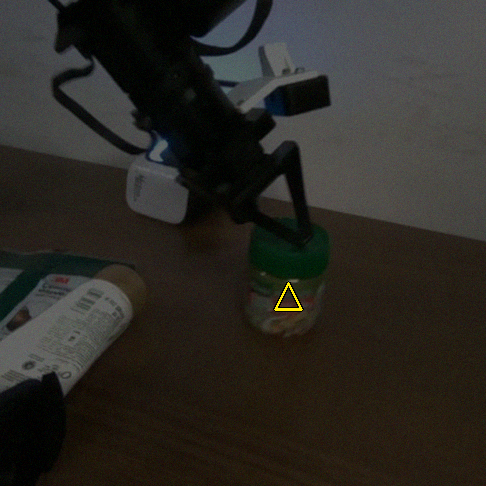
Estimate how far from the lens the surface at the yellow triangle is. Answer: ~36 cm
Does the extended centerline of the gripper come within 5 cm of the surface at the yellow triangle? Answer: No
